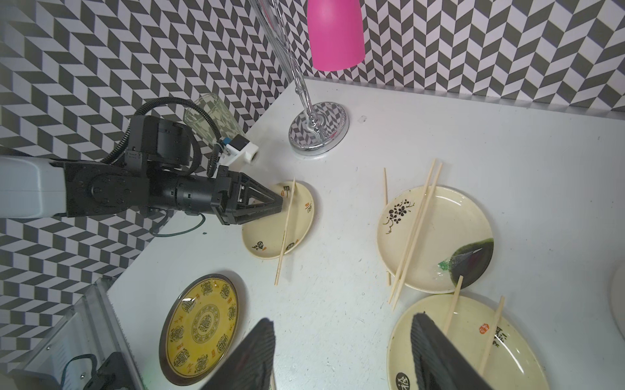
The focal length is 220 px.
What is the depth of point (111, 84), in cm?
43.7
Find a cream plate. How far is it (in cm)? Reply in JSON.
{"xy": [513, 370], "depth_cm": 23.0}
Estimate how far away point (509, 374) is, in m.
0.23
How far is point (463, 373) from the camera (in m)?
0.06
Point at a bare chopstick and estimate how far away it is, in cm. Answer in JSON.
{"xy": [294, 177], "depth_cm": 45.9}
